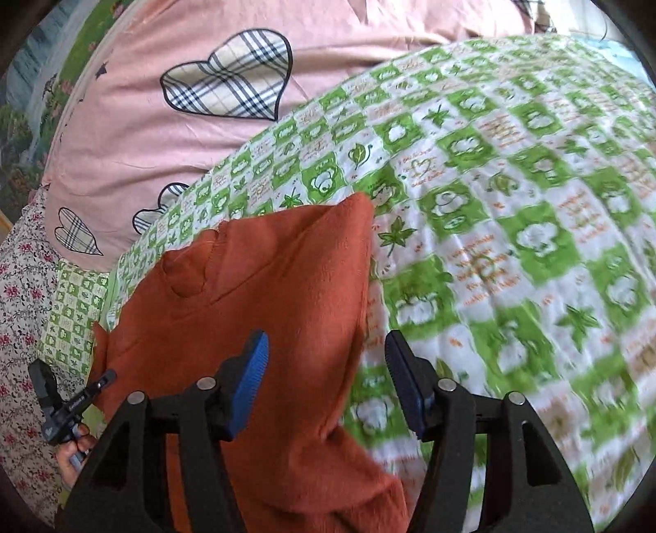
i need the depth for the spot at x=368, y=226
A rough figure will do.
17 centimeters

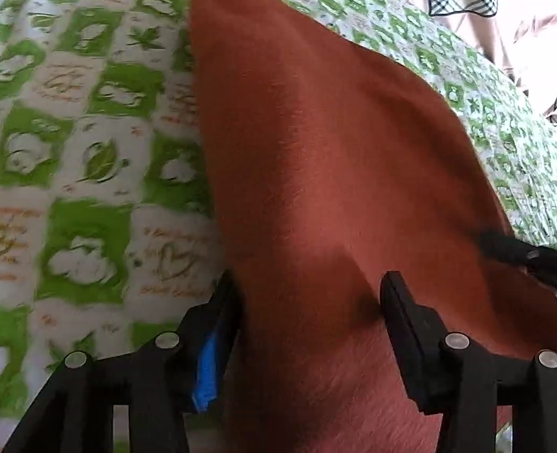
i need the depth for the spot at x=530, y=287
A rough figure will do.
18 centimeters

